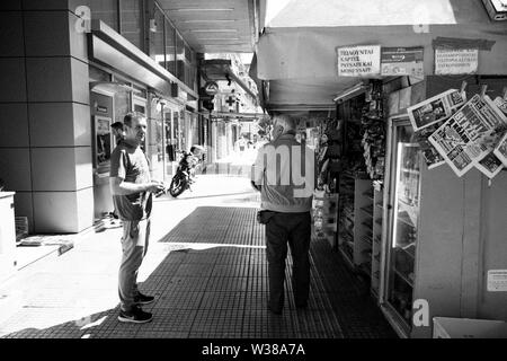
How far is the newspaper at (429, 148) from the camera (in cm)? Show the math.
Edges: (431, 124), (431, 168)
True size ≈ 30.2 cm
Apparent size = 168 - 124 = 44 px
Focal length ≈ 410 px
Depth = focal length · true size / apparent size = 410 · 30.2 / 44 = 281.4 cm
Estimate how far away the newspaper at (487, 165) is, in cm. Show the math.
Edges: (481, 173), (498, 158)
True size ≈ 14.7 cm
Apparent size = √((498 - 481)² + (173 - 158)²) = 23 px
Depth = focal length · true size / apparent size = 410 · 14.7 / 23 = 262.0 cm
